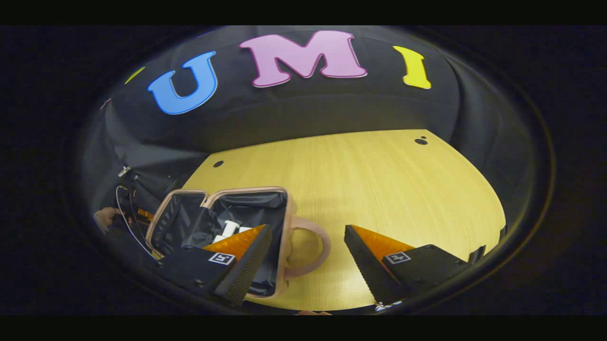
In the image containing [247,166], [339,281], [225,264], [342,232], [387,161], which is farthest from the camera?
[247,166]

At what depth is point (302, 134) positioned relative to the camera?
0.593m

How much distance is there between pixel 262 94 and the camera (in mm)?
408

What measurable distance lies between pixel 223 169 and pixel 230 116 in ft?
0.855

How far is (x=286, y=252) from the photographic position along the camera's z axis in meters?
0.223

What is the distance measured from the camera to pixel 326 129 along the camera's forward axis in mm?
563

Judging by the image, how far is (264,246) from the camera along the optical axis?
0.124 meters

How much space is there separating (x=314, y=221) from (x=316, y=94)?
471 millimetres

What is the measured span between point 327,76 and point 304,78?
0.083 m

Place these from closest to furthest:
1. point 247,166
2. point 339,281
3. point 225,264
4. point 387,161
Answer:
point 225,264 → point 339,281 → point 387,161 → point 247,166

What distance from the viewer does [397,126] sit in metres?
0.506

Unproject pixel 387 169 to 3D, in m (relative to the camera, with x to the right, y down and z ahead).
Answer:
(0.238, -0.041, 0.354)

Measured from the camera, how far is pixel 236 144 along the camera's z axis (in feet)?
2.061

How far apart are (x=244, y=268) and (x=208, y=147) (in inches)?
30.31

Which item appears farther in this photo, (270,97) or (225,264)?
(270,97)

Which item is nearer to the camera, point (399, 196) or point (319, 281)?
point (319, 281)

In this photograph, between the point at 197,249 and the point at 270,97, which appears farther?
the point at 270,97

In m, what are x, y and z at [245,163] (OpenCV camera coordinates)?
(-0.227, -0.082, 0.528)

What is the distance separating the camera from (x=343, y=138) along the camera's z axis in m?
0.535

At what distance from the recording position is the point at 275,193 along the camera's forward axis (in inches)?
12.73

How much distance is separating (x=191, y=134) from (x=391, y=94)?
936 millimetres

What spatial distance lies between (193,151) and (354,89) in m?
0.865

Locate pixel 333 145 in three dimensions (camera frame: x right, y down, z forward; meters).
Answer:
(0.107, -0.153, 0.505)
